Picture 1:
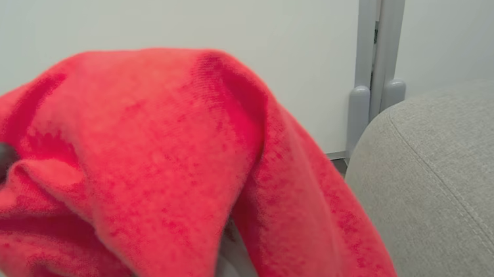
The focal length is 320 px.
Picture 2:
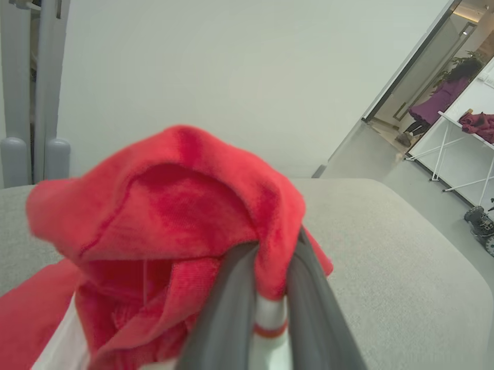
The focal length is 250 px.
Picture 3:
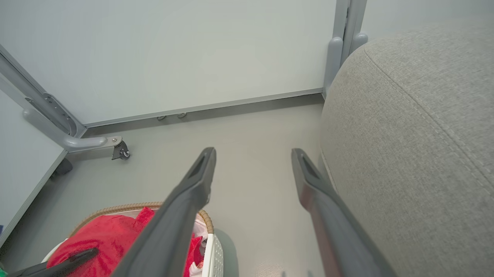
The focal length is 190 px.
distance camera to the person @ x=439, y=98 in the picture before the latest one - 3.20 m
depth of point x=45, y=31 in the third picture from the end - 0.60 m
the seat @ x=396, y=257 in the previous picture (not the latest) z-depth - 0.50 m
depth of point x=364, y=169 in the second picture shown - 2.43 m
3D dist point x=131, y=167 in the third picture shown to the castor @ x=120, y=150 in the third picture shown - 0.07 m
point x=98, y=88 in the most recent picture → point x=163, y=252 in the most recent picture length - 0.77 m
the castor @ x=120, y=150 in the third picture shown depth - 0.64 m
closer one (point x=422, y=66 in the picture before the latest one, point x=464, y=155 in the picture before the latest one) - point x=464, y=155 in the picture before the latest one
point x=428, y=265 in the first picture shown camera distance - 0.31 m
